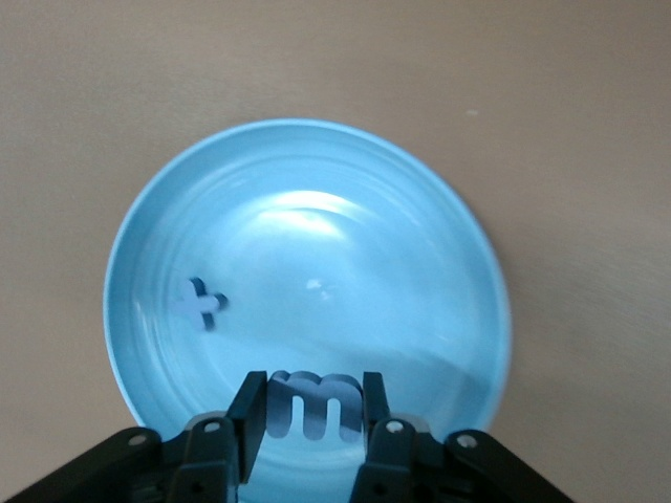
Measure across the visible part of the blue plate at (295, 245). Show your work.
True span ≈ 19.0 cm
Opposite edges: (106, 277), (501, 279)
Apparent span = √((501 - 106)² + (279 - 277)²) = 395 px
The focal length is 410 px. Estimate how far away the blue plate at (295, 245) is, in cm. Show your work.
Distance = focal length · true span / apparent span = 410 · 19.0 / 395 = 19.7 cm
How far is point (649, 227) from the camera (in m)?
0.187
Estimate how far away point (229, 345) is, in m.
0.221
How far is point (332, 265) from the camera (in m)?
0.206
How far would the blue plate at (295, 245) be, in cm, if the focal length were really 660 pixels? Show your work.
Distance = focal length · true span / apparent span = 660 · 19.0 / 395 = 31.7 cm
